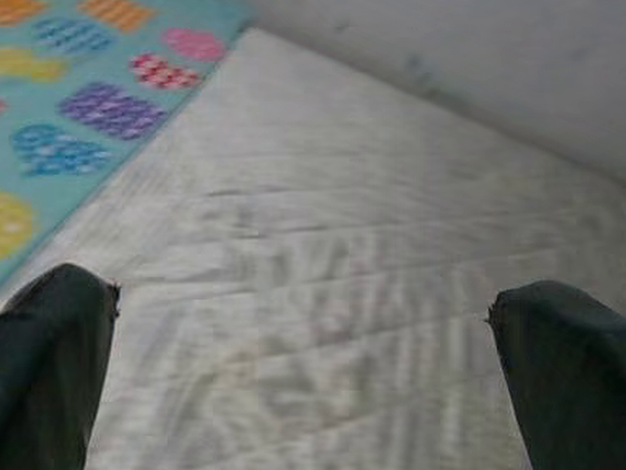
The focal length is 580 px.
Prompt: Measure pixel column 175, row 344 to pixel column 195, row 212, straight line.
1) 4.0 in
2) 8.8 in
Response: 2) 8.8 in

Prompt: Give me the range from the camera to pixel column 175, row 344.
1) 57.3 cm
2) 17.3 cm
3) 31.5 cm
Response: 1) 57.3 cm

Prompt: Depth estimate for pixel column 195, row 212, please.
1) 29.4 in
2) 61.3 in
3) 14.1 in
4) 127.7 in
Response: 1) 29.4 in

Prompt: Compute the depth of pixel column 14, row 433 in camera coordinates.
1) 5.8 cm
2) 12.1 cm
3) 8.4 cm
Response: 1) 5.8 cm

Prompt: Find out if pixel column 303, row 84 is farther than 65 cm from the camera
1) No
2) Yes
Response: 2) Yes

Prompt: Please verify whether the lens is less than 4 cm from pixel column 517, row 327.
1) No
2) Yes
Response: 1) No

